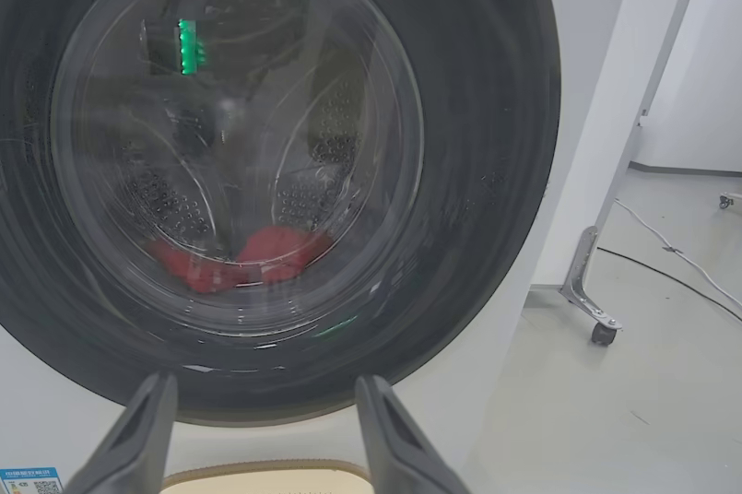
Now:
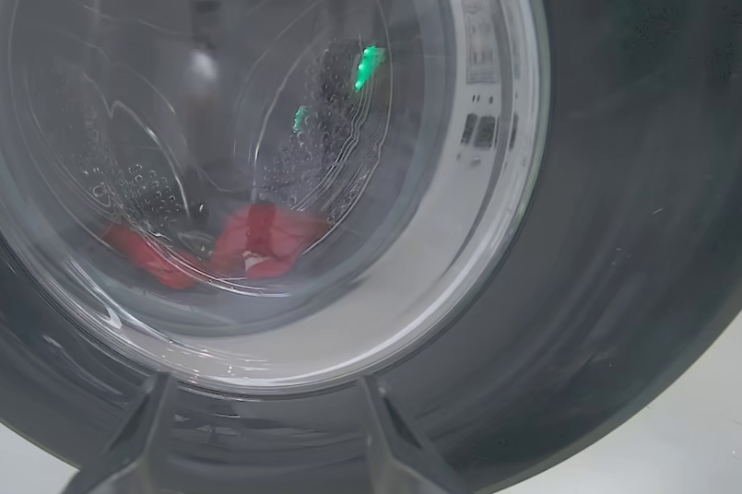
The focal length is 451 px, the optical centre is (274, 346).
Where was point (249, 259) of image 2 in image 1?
[264, 269]
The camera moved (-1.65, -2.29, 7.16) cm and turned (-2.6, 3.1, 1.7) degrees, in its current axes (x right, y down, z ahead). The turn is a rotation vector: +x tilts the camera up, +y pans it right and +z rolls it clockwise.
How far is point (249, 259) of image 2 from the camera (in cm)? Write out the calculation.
Match in image 1: (264, 269)
Lens distortion: small
Corrected for the turn = (264, 269) rotated by (2.6, -3.1, -1.7) degrees = (237, 248)
Shift in x = 237 - 249 = -12 px
Pixels from centre = 237 - 274 = -37 px
Depth = (focal length · move right - pixels from centre · move ahead) / shift = (451 · (-1.65) - (-37) · 7.16) / (-12) = (-744.15 - (-264.92)) / (-12) = -479.23 / (-12) = 39.9 cm
